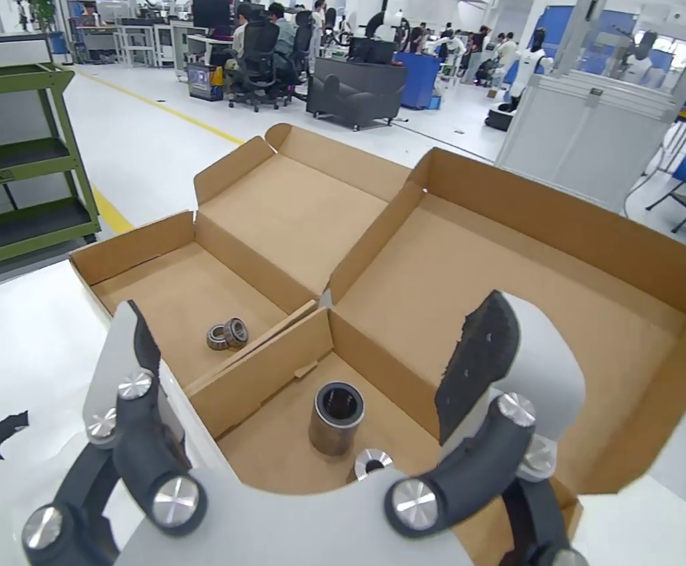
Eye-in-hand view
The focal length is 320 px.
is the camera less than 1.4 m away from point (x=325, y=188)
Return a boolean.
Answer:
true
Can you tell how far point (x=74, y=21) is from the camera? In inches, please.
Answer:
149.8 in
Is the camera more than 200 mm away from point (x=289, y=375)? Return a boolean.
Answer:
true
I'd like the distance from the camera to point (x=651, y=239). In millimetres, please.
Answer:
294 mm
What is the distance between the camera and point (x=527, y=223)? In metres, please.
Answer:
0.365 m
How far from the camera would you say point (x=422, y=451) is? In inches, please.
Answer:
14.0 in
